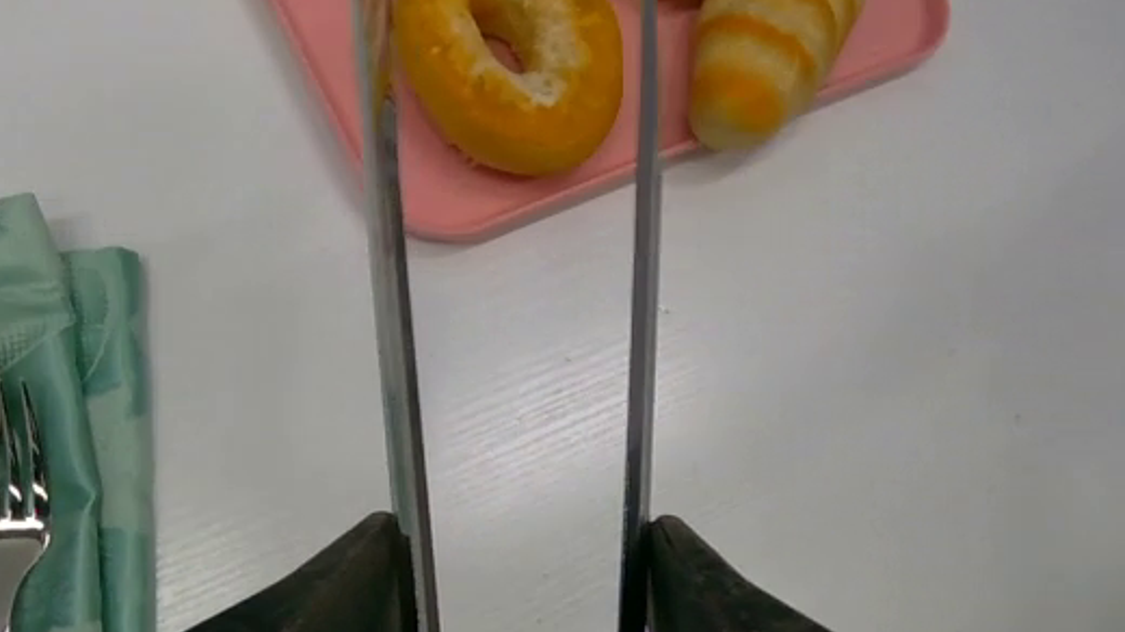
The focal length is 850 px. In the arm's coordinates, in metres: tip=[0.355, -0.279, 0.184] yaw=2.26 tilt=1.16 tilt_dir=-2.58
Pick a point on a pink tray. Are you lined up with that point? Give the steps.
Pink tray: at (459, 200)
Where the gripper would land if it went straight down: (423, 594)
Error right in the picture ≈ 0.008 m
Error up in the picture ≈ 0.153 m
Picture right, in the arm's axes = (cos(yaw), sin(yaw)) = (cos(2.26), sin(2.26)) = (-0.636, 0.772)
Picture up, in the arm's axes = (-sin(yaw), cos(yaw)) = (-0.772, -0.636)
Move = error right * picture right + error up * picture up = 0.008 * (-0.636, 0.772) + 0.153 * (-0.772, -0.636) = (-0.123, -0.091) m
New position = tip + move = (0.355, -0.279) + (-0.123, -0.091) = (0.232, -0.370) m
Length of the move = sqrt((-0.123)^2 + (-0.091)^2) = 0.153 m
Lined up (within 0.02 m)? 0.153 >= 0.02, so no
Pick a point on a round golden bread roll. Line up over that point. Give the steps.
Round golden bread roll: at (777, 20)
Where the gripper would land if it went straight down: (423, 594)
Error right in the picture ≈ 0.128 m
Error up in the picture ≈ 0.224 m
Picture right, in the arm's axes = (cos(yaw), sin(yaw)) = (cos(2.26), sin(2.26)) = (-0.636, 0.772)
Picture up, in the arm's axes = (-sin(yaw), cos(yaw)) = (-0.772, -0.636)
Move = error right * picture right + error up * picture up = 0.128 * (-0.636, 0.772) + 0.224 * (-0.772, -0.636) = (-0.254, -0.044) m
New position = tip + move = (0.355, -0.279) + (-0.254, -0.044) = (0.101, -0.323) m
Length of the move = sqrt((-0.254)^2 + (-0.044)^2) = 0.258 m
Lined up before the move (within 0.02 m)? 0.258 >= 0.02, so no
